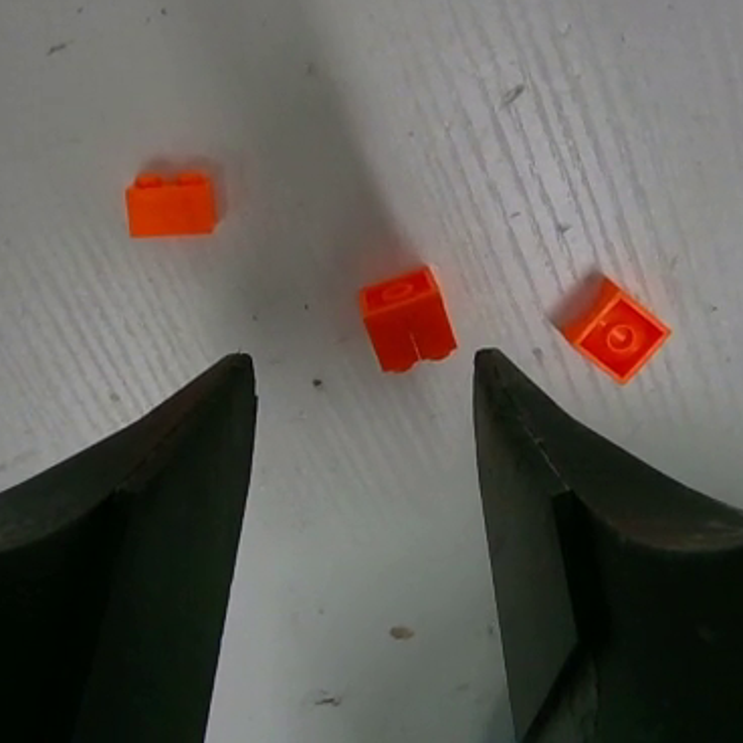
How wide does the hand have to open to take the brick?
Answer:
That'd be about 1.5 cm.
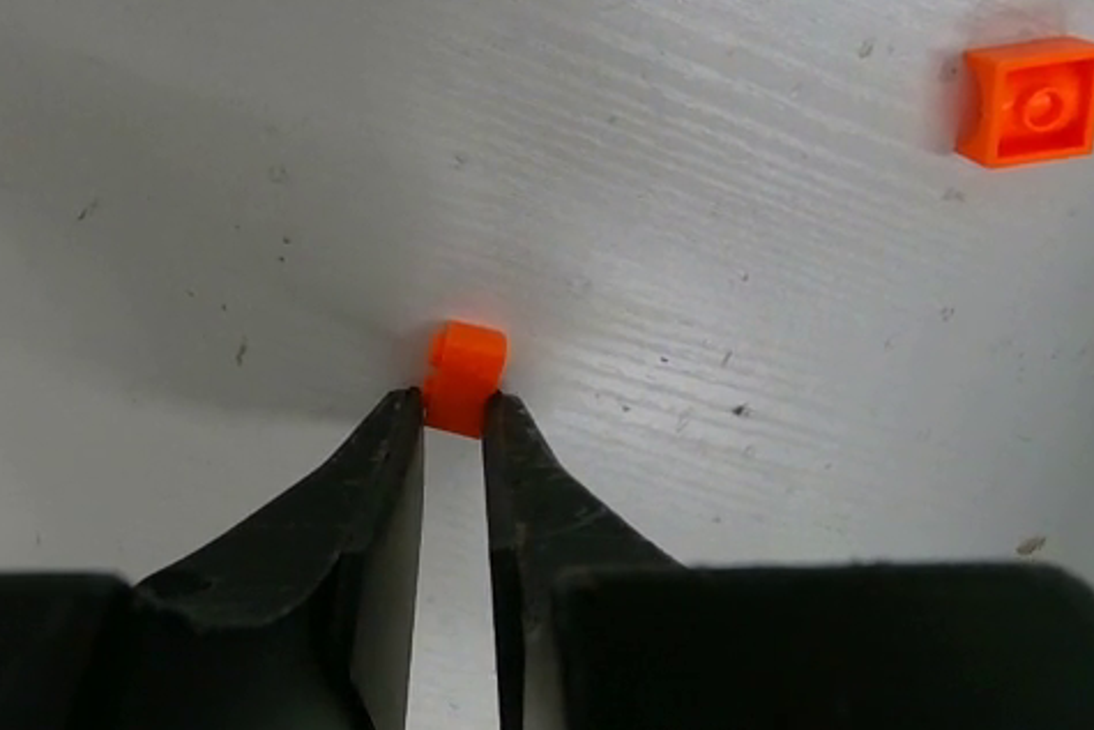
How wide does the hand have to open to take the tiny orange lego?
Answer:
That'd be about 1.2 cm.
